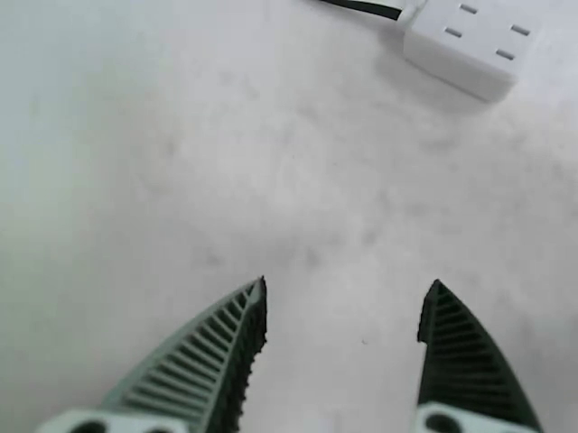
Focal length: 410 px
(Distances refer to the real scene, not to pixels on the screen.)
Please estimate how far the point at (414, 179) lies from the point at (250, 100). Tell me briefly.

My estimate is 7.3 cm.

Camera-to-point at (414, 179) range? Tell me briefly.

That's 15.8 cm.

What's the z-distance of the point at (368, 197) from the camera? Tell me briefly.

The depth is 15.9 cm.

